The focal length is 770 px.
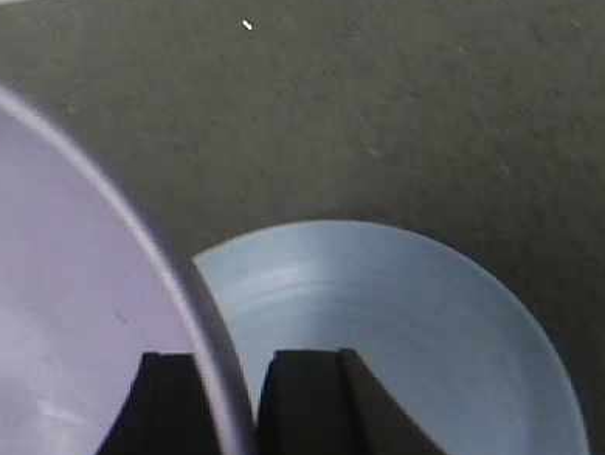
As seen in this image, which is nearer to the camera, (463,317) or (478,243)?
(463,317)

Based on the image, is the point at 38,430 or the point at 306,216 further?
the point at 306,216

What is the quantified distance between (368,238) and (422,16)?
19.1 cm

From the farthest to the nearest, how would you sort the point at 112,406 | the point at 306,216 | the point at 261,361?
the point at 306,216
the point at 261,361
the point at 112,406

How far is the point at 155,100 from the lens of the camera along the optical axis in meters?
0.517

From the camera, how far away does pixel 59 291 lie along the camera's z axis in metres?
0.143

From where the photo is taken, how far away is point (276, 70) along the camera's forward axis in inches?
19.36

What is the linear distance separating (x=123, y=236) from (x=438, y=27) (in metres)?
0.369

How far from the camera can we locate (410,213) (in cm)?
38.6

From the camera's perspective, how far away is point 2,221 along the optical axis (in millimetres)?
138

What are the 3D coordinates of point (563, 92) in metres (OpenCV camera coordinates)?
(0.132, -0.069, 0.401)

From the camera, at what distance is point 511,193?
0.374 m

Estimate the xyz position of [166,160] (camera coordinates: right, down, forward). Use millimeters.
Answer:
(-85, -42, 475)

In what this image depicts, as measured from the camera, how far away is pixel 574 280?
13.28 inches

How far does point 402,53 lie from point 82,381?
357 mm

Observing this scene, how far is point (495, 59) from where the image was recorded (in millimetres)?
431

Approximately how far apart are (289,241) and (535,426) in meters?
0.132

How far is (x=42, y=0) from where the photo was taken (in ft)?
2.171

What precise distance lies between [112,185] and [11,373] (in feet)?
0.207

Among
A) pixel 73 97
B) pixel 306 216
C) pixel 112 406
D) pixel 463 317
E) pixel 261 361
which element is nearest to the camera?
pixel 112 406

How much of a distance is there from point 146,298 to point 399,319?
206 millimetres

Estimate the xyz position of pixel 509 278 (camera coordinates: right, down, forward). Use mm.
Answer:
(91, 22, 347)

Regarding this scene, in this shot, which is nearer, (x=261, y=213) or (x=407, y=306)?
(x=407, y=306)
